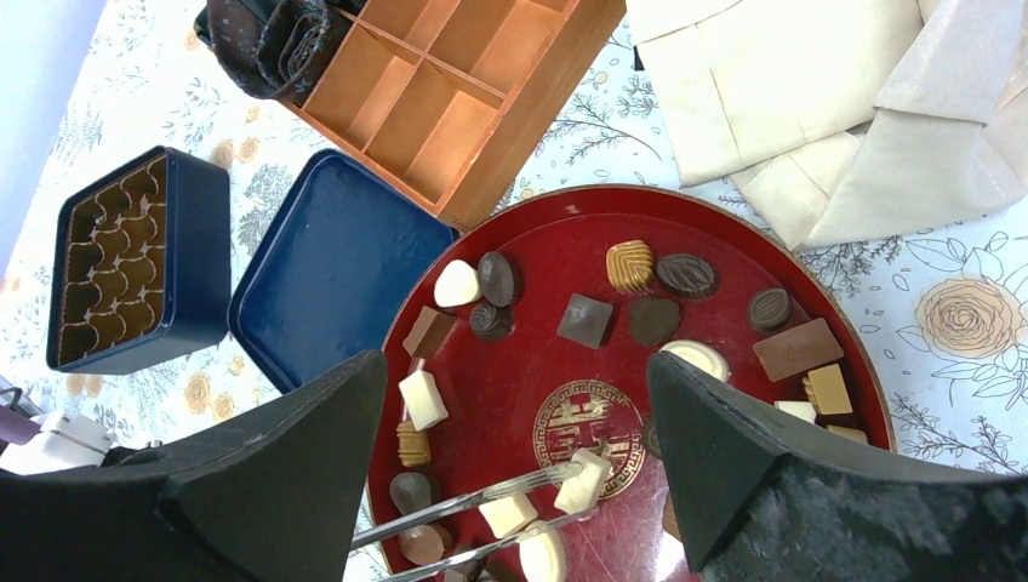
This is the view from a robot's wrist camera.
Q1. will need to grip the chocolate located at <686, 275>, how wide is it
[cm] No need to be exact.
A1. I'd put it at 3 centimeters.

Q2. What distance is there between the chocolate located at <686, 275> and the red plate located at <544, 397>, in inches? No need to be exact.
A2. Around 4 inches, point to point.

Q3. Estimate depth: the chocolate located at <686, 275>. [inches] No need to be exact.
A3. It's roughly 12 inches from the lens.

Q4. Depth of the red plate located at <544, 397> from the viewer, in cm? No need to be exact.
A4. 33 centimeters or so.

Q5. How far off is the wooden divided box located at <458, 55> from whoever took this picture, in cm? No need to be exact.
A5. Looks like 39 centimeters.

